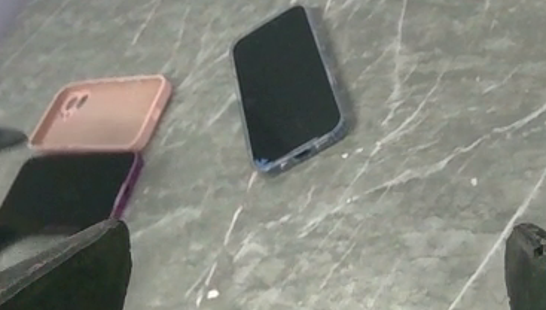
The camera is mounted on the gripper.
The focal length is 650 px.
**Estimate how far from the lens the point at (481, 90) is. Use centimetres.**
38.8 centimetres

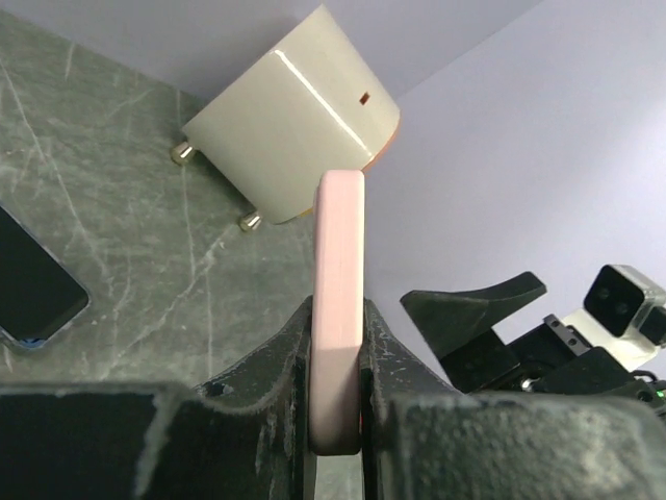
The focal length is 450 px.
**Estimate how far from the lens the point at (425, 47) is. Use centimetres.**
78.5 centimetres

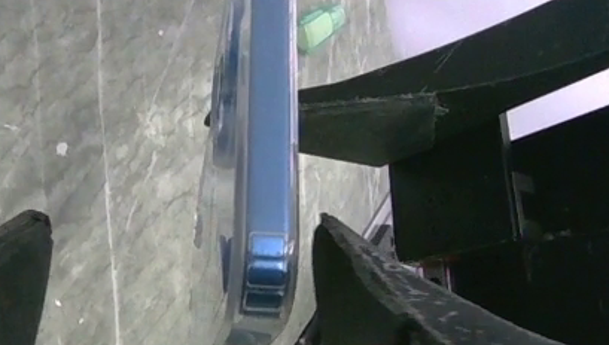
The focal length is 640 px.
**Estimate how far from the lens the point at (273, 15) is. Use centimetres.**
12.2 centimetres

